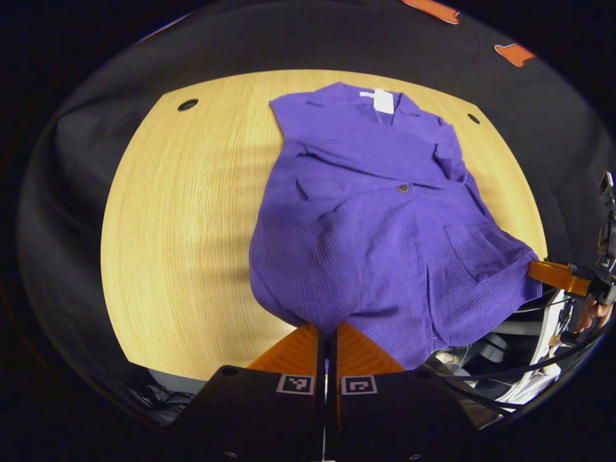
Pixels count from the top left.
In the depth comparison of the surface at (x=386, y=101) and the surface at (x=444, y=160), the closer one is the surface at (x=444, y=160).
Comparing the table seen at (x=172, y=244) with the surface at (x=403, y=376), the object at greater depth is the table seen at (x=172, y=244).
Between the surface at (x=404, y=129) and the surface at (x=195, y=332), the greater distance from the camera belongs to the surface at (x=404, y=129).
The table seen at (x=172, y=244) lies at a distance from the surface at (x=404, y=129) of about 516 mm.
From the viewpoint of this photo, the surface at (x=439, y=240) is 301 mm away.
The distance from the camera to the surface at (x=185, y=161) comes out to 323 mm.
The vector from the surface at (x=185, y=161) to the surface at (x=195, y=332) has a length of 341 mm.
